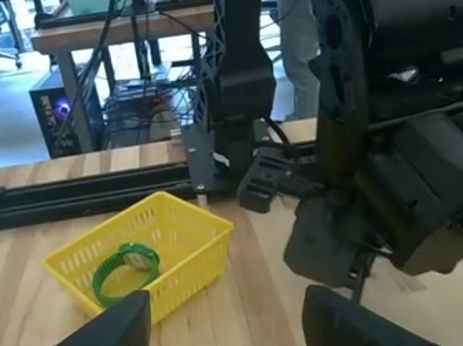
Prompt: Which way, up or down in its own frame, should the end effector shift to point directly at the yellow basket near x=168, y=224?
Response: Down

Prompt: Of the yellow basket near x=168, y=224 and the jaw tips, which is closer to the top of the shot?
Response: The yellow basket near x=168, y=224

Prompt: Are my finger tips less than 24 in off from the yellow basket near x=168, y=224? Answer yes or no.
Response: Yes

